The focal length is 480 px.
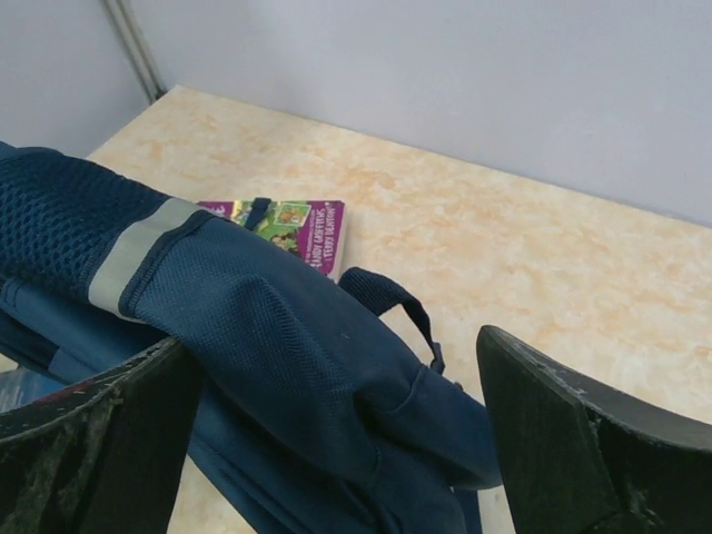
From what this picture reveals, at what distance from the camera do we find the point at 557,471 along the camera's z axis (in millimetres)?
93

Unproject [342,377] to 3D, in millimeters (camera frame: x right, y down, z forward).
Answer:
(-4, 31, 134)

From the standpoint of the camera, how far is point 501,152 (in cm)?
64.1

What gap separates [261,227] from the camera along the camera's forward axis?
58.6cm

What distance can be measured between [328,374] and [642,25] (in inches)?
19.83

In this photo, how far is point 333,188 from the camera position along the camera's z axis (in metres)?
0.664

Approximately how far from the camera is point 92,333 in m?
0.150

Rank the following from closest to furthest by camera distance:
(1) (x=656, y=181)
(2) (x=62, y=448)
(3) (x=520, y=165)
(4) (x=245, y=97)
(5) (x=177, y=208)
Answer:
1. (2) (x=62, y=448)
2. (5) (x=177, y=208)
3. (1) (x=656, y=181)
4. (3) (x=520, y=165)
5. (4) (x=245, y=97)

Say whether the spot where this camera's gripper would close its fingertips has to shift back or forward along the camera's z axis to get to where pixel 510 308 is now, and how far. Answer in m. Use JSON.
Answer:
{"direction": "forward", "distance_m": 0.375}

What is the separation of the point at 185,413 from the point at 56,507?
2.15 inches

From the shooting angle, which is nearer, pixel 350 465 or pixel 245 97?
pixel 350 465

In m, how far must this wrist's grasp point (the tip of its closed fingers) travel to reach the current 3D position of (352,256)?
0.441

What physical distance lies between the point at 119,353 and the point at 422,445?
9.9 cm

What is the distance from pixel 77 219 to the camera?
0.144 m

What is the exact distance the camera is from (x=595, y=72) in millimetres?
510

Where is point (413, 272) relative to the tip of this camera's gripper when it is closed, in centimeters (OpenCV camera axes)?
(7.1, -1.6, 41.7)

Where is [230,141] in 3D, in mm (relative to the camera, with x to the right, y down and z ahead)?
(-195, -195, 751)

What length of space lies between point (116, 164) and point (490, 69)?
0.562 meters

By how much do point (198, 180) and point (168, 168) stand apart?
62 mm

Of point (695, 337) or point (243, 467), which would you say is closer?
point (243, 467)

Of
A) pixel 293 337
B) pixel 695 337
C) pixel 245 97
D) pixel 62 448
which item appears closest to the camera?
pixel 62 448

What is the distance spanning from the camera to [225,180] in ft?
2.279

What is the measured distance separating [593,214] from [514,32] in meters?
0.238

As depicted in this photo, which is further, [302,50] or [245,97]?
[245,97]

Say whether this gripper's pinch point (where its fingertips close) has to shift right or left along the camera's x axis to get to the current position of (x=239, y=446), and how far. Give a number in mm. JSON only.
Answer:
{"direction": "left", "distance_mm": 30}

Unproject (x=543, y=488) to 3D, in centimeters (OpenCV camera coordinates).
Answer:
(3.9, 4.6, 9.9)

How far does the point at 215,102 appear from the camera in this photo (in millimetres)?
823
